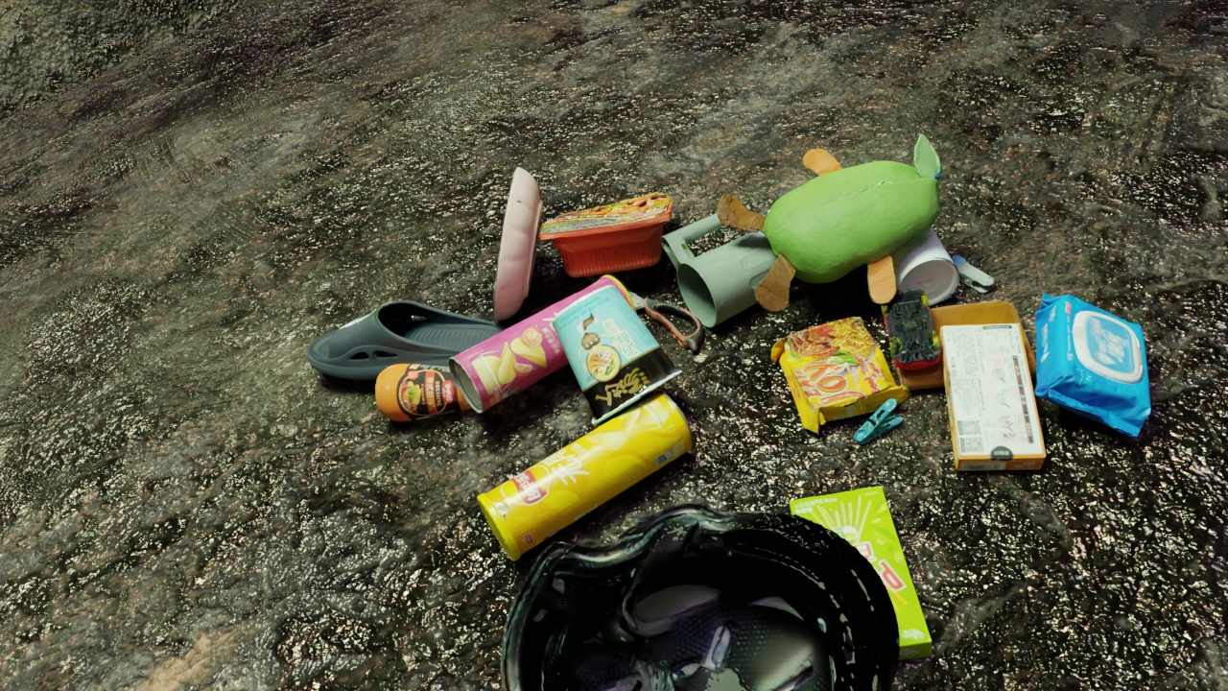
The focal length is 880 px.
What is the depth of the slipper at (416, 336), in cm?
107.7
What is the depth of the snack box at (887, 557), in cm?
75.3
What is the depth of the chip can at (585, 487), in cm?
86.8
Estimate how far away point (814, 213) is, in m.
0.93
